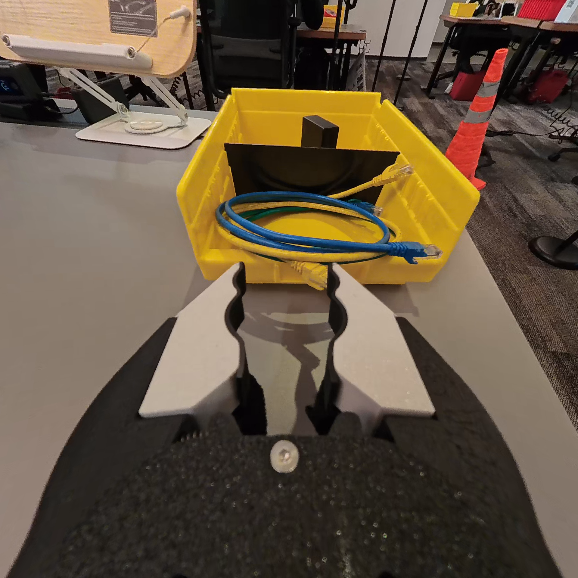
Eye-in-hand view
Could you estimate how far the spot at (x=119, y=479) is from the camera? 5.0 cm
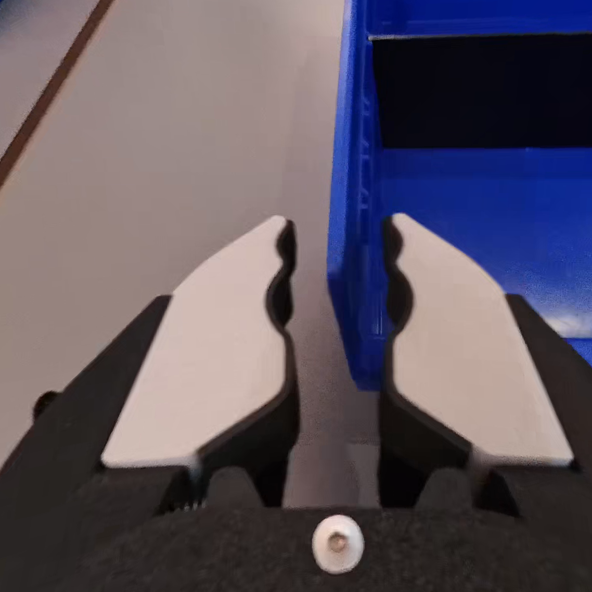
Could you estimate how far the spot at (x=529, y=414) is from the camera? 6.6 cm
